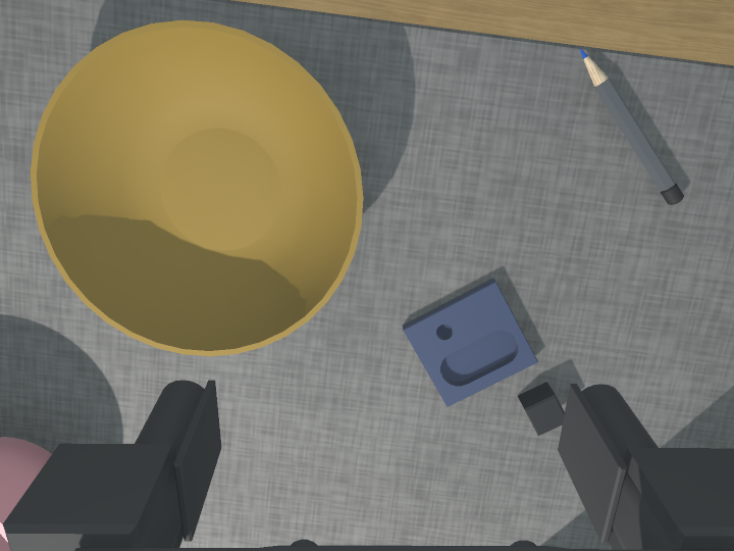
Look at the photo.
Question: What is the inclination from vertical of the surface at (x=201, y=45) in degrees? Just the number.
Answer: 30

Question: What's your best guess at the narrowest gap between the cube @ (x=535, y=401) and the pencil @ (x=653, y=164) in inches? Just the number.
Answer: 4.9

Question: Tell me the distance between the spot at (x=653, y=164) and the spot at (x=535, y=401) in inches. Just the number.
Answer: 5.9

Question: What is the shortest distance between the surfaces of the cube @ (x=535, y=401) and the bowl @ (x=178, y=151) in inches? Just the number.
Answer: 5.4

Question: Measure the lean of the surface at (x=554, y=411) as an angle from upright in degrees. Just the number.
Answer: 90

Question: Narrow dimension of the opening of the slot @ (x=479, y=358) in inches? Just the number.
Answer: 0.9

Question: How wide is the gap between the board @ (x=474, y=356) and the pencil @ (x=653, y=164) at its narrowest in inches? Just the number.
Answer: 4.0

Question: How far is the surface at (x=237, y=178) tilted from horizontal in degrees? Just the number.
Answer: 0

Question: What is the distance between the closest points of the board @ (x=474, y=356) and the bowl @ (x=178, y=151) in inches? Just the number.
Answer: 2.4

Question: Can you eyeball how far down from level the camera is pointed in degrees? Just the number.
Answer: 76

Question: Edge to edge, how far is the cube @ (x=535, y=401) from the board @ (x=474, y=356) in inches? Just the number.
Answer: 0.7

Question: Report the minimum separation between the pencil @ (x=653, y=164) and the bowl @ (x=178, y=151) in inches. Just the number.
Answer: 5.3

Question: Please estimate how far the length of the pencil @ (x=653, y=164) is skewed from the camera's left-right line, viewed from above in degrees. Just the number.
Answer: 53

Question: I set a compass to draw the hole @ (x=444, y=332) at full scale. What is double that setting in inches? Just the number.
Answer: 0.4

